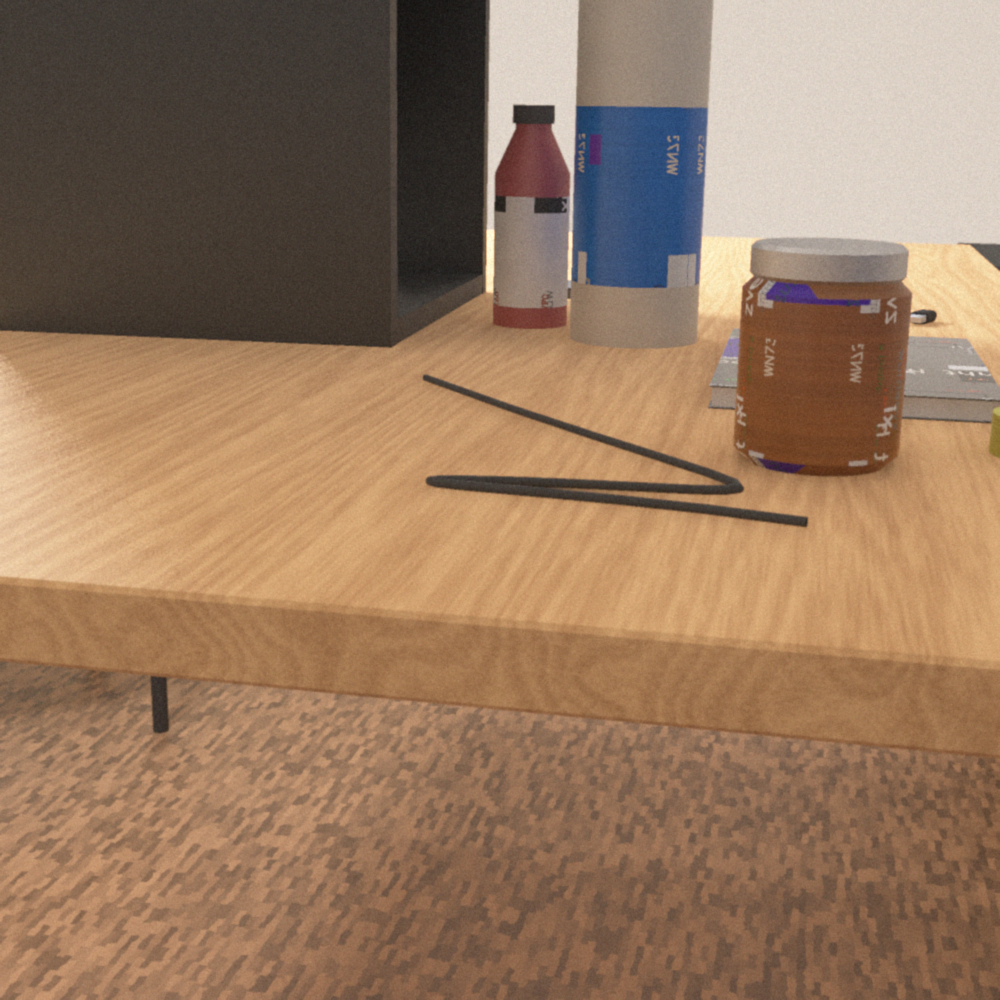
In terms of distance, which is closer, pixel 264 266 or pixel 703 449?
pixel 703 449

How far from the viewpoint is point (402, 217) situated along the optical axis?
125.7 centimetres

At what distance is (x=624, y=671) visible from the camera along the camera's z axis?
44.6 centimetres

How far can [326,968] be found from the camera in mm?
1885

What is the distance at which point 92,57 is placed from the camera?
955 mm

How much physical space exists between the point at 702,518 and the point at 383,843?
1736 millimetres

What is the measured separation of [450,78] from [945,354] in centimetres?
52.2

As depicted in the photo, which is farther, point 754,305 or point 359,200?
point 359,200

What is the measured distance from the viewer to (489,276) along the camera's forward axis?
1396 mm

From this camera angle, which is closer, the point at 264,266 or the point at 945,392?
the point at 945,392

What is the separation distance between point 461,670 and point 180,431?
0.299 metres

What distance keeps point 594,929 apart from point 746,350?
148.7 cm

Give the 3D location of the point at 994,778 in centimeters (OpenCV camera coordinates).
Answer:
(82.4, 46.4, 245.8)

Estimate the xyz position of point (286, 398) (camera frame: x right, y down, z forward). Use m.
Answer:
(-0.115, -0.054, 0.791)

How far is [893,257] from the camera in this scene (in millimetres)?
618

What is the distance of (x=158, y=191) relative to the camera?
3.178 feet

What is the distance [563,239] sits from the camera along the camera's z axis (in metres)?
1.055

